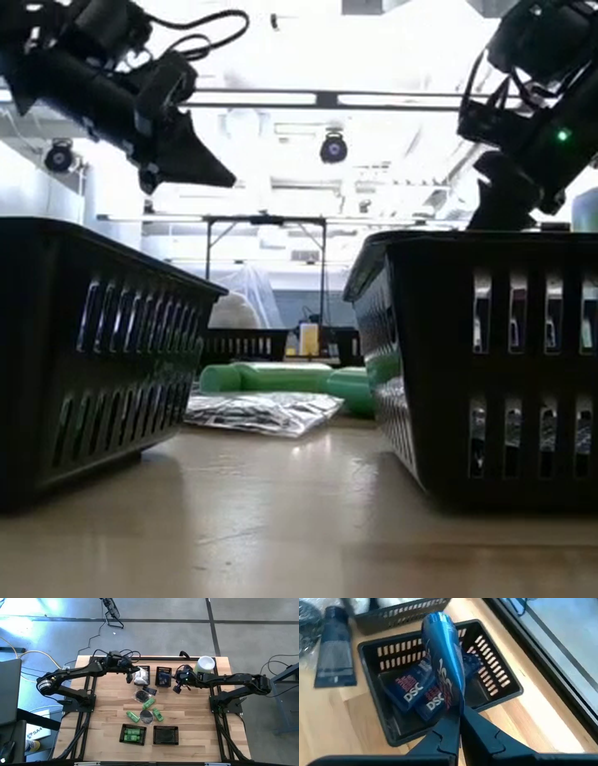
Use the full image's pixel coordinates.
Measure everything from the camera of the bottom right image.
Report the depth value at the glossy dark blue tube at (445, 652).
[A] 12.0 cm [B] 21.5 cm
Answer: [A] 12.0 cm
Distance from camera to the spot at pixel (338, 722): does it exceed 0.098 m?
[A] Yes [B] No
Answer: [A] Yes
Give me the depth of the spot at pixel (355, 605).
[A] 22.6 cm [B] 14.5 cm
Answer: [A] 22.6 cm
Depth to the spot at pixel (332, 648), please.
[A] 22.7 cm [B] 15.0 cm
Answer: [A] 22.7 cm
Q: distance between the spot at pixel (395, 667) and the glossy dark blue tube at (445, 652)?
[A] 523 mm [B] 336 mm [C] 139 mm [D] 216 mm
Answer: [C] 139 mm
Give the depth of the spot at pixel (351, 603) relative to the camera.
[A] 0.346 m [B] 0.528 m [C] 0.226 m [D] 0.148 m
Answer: [C] 0.226 m
